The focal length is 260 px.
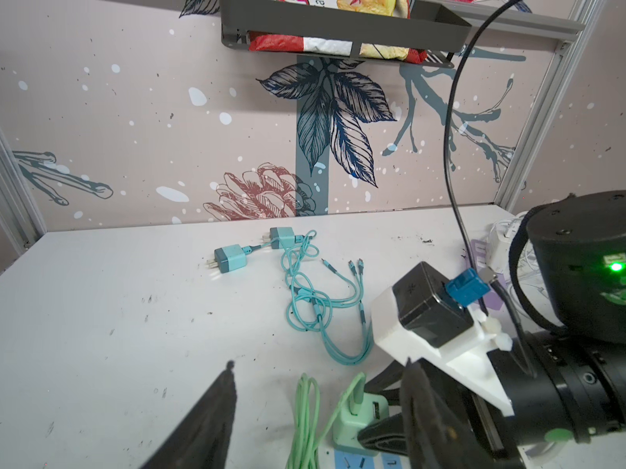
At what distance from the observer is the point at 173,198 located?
596 mm

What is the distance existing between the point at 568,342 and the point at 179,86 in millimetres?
630

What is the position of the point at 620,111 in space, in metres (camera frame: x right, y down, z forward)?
(0.656, -0.245, 0.546)

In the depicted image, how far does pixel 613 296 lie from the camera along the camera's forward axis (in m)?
0.133

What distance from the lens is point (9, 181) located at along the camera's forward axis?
0.491 meters

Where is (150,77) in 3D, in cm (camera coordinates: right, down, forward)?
(-30.2, -27.2, 48.7)

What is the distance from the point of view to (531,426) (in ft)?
0.512

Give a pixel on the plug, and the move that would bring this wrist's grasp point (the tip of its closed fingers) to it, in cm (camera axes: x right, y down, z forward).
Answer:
[357, 422], offset (3.4, 8.5, 10.8)

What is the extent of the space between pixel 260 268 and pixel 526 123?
0.802 meters

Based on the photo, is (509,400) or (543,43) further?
(543,43)

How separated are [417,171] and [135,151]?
673mm

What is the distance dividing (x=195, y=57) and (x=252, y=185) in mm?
254

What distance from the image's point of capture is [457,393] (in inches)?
6.67

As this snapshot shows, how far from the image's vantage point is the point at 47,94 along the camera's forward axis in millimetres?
460

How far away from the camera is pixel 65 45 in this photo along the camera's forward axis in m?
0.436

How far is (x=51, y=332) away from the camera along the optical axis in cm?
34.7

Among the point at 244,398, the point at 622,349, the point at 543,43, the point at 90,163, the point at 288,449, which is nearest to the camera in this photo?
the point at 622,349

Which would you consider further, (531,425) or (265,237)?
(265,237)
